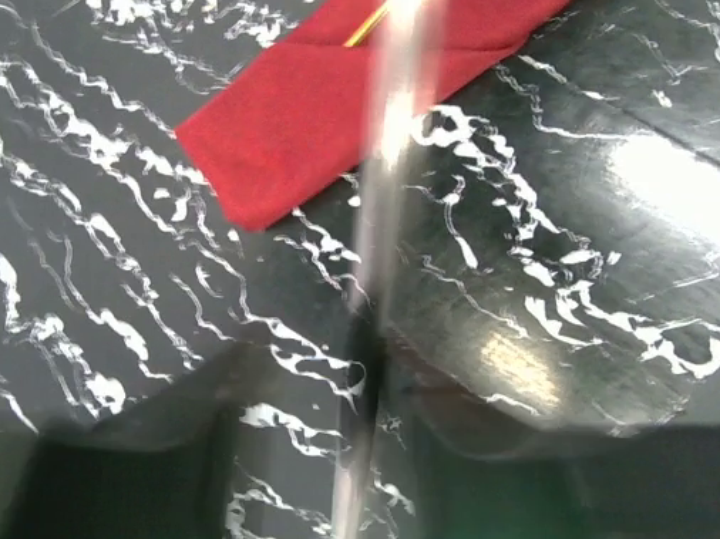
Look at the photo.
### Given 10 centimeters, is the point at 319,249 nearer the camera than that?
no

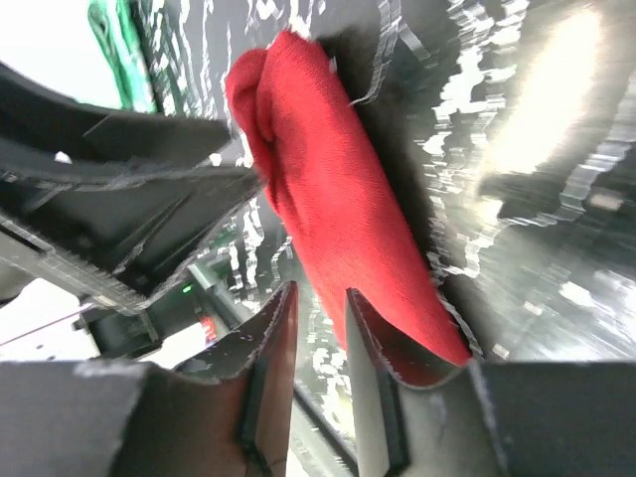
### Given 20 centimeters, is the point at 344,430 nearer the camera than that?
no

